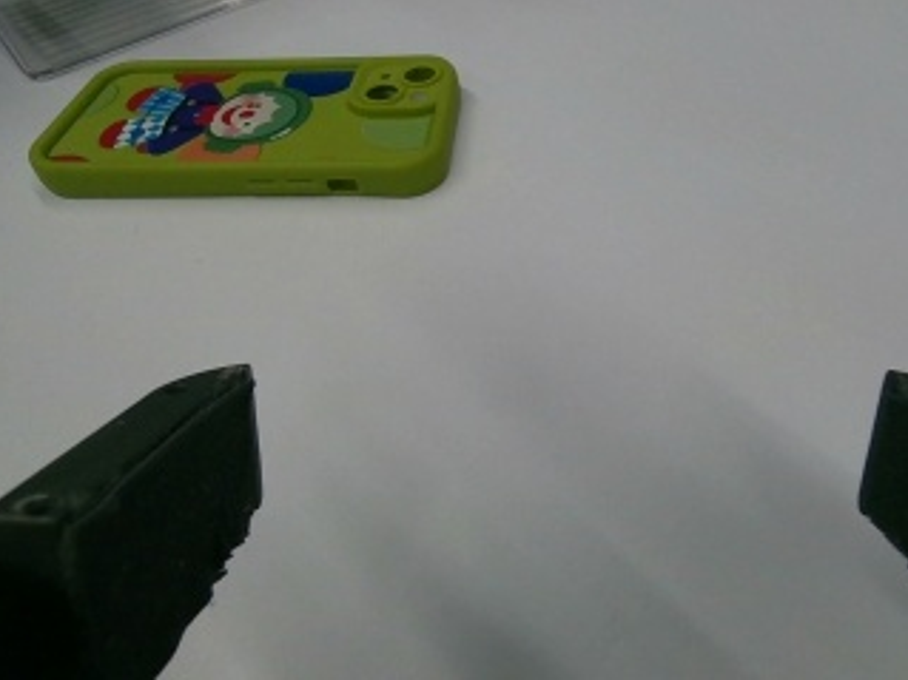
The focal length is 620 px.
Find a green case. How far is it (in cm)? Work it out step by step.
Location: (274, 126)
Edge pixels: (52, 125), (454, 125)
Size in pixels = 454 - 52 = 402 px
Real size ≈ 15.3 cm
Distance from the camera = focal length * real size / size in pixels = 620 * 15.3 / 402 = 23.6 cm
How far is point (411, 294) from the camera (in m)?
0.190
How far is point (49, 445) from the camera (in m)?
0.163
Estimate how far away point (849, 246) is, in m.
0.192
